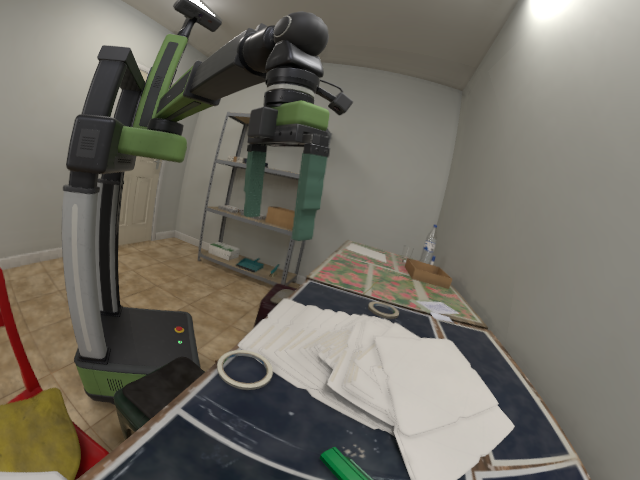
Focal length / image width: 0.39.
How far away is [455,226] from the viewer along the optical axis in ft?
5.698

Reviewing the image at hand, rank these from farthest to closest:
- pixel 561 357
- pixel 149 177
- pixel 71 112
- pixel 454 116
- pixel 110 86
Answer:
pixel 149 177 > pixel 454 116 > pixel 71 112 > pixel 110 86 > pixel 561 357

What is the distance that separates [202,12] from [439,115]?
2371 mm

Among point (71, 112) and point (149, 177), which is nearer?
point (71, 112)

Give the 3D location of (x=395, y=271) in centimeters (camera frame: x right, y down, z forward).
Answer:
(42.5, 17.7, 135.0)

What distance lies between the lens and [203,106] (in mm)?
533

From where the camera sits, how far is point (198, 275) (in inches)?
89.07

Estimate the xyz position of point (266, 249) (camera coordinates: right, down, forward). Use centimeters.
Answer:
(-62.2, 11.0, 285.0)

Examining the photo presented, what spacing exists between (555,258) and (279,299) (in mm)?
1215

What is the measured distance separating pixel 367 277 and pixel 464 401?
76.6 cm

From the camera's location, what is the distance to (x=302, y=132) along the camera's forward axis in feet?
0.814

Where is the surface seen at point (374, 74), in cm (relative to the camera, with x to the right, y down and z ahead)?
(60.7, -184.2, 230.6)

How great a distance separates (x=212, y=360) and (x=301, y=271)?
5.381 ft

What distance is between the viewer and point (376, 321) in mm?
646

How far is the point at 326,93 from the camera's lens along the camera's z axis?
11.71 inches

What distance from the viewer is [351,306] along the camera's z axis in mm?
751

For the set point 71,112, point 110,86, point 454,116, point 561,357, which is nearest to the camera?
point 561,357

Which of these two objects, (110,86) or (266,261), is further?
(266,261)

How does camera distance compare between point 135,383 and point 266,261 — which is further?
point 266,261

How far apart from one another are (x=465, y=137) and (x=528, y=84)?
114.2cm

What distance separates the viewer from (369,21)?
4.864ft

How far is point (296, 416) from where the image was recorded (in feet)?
0.981

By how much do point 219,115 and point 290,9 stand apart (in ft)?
5.681
